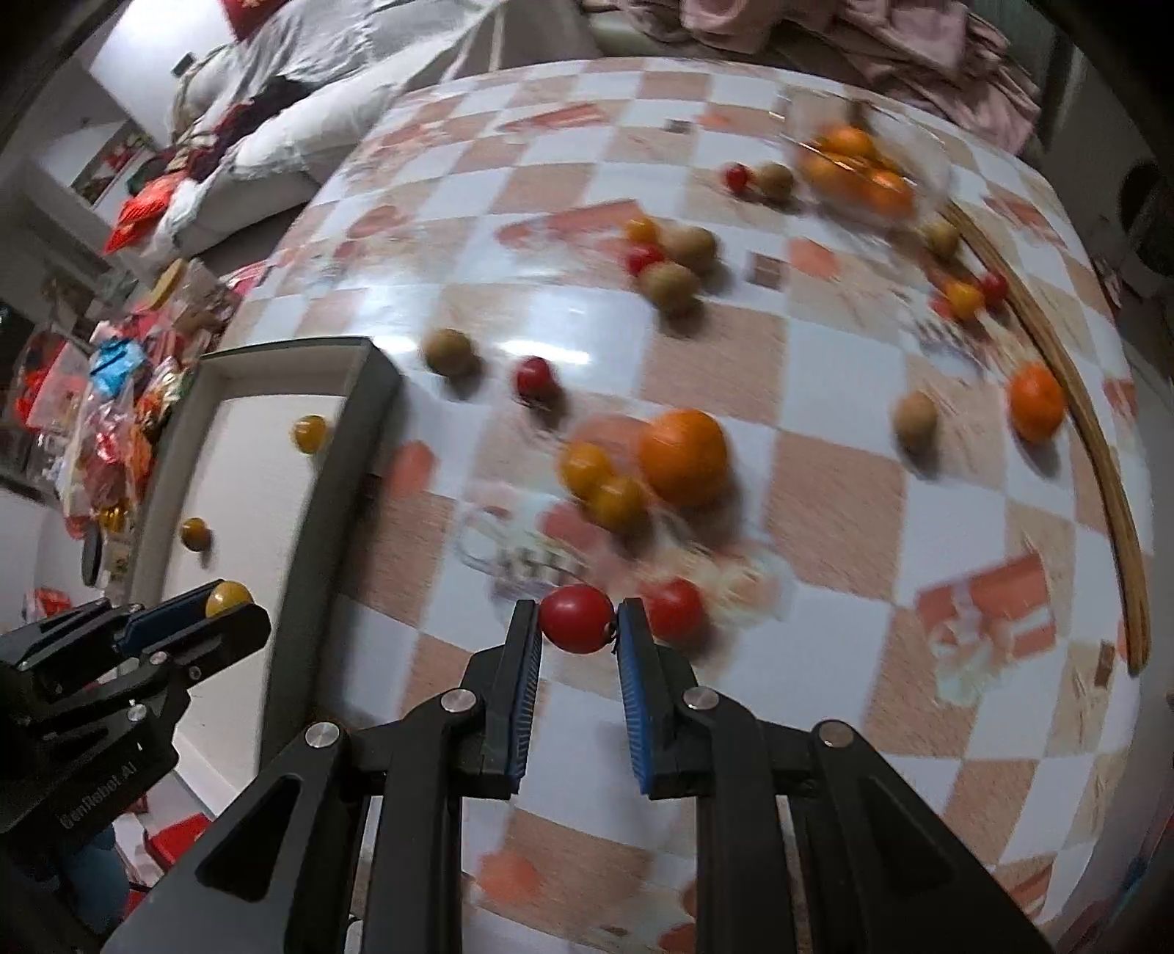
Which of the red tomato at (x=577, y=614) or the big orange at (x=682, y=455) has the larger y coordinate if y increases downward in the image?
The red tomato
Suppose the image is mirrored top-to-bottom; is the red tomato at (x=577, y=614) then positioned higher in it than the big orange at (x=682, y=455)?
Yes
